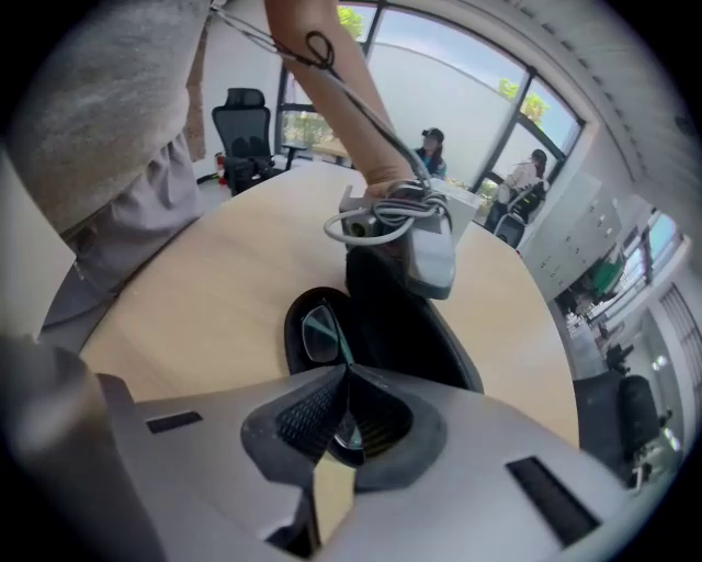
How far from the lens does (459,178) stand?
1.60 metres

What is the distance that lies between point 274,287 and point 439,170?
182.0 centimetres

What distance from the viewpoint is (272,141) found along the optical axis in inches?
65.92

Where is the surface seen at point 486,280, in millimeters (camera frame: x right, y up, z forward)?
(322, 12, 324)

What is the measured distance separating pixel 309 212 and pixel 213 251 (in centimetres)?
19.7

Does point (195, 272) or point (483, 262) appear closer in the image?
point (195, 272)

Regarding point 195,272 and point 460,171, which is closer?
point 195,272

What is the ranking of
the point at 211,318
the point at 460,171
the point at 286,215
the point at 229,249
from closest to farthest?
the point at 211,318 < the point at 229,249 < the point at 286,215 < the point at 460,171

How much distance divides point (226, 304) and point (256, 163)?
1.42 metres

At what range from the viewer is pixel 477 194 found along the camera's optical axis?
5.366 feet

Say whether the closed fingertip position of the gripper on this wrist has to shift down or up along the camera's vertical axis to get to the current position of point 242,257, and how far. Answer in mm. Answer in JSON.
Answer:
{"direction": "up", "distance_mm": 94}

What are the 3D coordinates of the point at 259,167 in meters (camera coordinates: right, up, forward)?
(-0.703, 0.925, 1.041)

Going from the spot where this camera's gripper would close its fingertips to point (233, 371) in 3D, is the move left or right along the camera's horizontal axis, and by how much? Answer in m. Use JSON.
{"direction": "left", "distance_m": 0.103}

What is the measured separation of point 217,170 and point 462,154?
3113mm

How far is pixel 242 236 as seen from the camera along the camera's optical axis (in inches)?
9.44

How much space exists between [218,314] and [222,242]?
0.439 ft

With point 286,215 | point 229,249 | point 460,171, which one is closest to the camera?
point 229,249

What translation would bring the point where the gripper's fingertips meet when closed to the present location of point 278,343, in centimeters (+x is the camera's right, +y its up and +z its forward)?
(-6.6, -0.5, 5.0)

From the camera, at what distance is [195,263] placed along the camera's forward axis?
0.611ft

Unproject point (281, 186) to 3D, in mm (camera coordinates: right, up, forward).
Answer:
(-181, 266, 386)

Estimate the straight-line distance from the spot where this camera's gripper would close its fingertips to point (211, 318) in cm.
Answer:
15.4

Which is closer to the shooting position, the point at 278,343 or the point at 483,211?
the point at 278,343

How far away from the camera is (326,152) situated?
101.4cm

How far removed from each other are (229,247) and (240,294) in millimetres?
96

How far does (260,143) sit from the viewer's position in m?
1.02

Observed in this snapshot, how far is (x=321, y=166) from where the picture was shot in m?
0.57

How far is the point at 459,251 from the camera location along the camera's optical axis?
1.213 feet
